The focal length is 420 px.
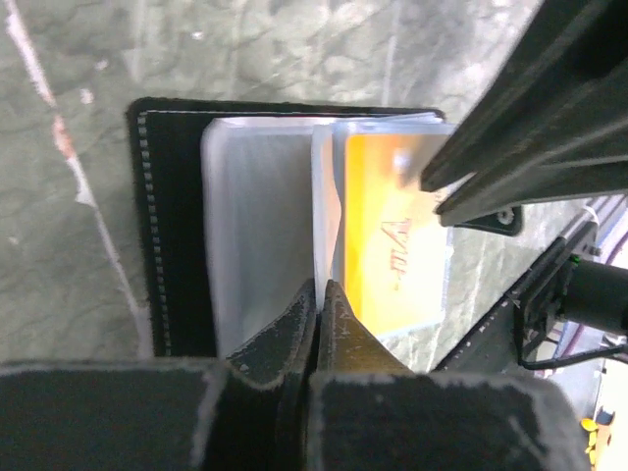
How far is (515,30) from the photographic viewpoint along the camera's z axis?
0.846 ft

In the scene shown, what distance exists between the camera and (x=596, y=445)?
688 millimetres

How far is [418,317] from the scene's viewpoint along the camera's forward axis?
194 millimetres

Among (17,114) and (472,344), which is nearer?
(17,114)

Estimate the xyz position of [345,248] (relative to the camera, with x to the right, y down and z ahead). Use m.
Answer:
(0.012, 0.005, 0.161)

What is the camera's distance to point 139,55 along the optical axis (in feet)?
0.38

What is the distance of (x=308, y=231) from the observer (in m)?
0.15

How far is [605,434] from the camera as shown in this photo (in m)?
0.71

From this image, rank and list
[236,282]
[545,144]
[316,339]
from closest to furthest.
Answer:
[316,339]
[545,144]
[236,282]

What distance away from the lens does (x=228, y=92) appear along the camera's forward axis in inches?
5.34

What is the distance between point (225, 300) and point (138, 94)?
0.221ft

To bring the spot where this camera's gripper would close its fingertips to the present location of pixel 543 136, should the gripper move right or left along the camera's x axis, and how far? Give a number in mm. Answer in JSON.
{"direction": "right", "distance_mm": 62}

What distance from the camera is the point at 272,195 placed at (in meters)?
0.14

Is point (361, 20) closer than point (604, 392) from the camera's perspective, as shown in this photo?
Yes

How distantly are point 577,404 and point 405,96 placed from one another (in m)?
0.64

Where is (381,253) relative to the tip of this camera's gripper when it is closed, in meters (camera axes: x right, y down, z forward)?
(0.023, -0.011, 0.022)

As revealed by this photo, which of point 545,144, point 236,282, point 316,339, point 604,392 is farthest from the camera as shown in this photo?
point 604,392

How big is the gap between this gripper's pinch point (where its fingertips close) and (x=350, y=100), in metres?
0.08

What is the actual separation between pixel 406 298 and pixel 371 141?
7.2cm

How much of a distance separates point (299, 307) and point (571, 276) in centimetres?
36.8

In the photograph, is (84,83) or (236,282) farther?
(236,282)

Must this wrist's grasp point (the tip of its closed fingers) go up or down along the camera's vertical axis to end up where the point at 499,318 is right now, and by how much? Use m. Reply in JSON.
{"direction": "down", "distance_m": 0.048}

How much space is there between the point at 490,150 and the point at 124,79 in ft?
0.37

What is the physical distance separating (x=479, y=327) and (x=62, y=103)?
29.3 centimetres

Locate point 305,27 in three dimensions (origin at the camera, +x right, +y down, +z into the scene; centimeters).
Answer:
(-0.3, -7.4, 15.1)

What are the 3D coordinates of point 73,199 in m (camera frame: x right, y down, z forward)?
(-0.062, -0.009, 0.113)

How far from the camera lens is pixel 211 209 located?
0.441ft
